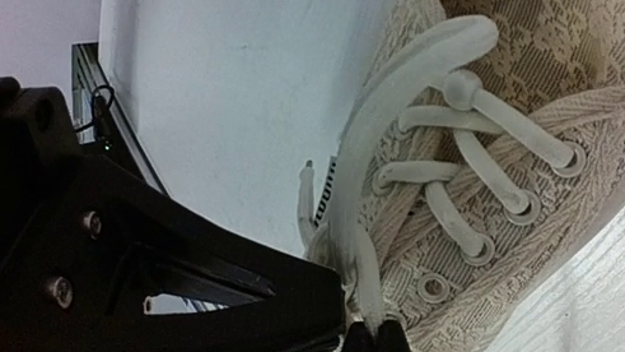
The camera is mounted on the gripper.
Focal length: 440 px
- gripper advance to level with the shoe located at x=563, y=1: 4.1 centimeters
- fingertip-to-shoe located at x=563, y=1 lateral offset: 4.4 centimeters right
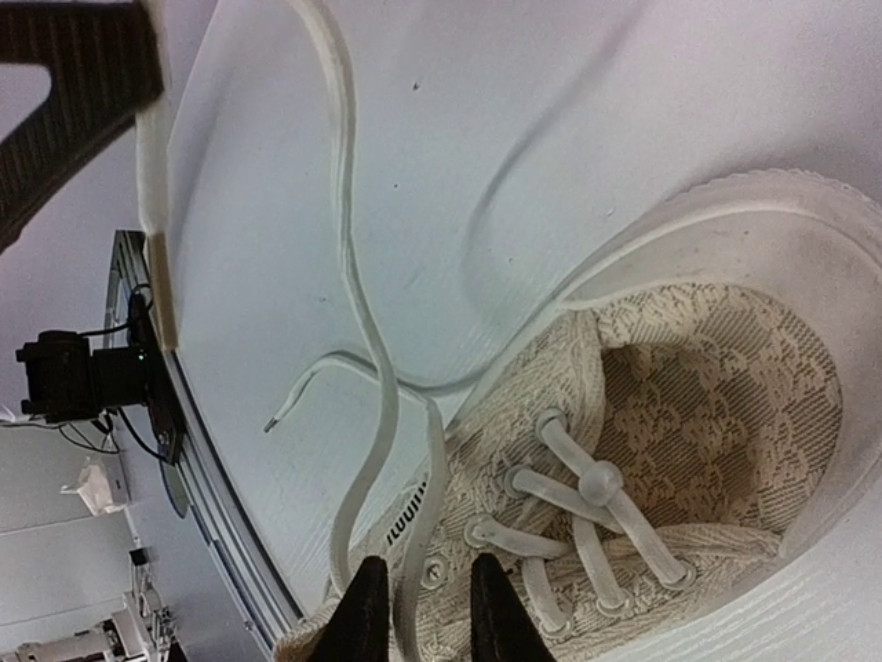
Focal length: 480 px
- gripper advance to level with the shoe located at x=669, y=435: 1.9 centimeters
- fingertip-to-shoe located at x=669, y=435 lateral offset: 5.4 centimeters right
